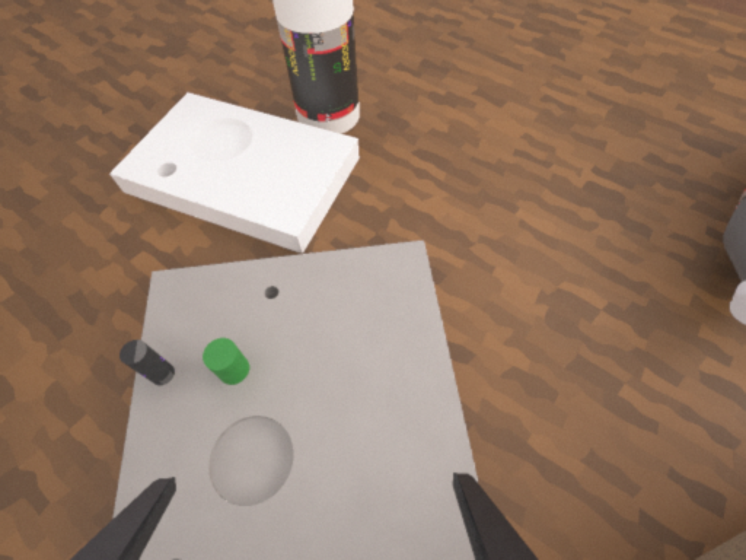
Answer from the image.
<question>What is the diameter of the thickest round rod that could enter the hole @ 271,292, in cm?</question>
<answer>1 cm</answer>
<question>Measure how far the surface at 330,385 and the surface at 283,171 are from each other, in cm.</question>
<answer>17 cm</answer>
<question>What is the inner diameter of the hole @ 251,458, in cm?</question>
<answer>4 cm</answer>
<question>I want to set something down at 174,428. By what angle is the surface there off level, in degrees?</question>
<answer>0 degrees</answer>
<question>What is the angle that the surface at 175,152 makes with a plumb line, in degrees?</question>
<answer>90 degrees</answer>
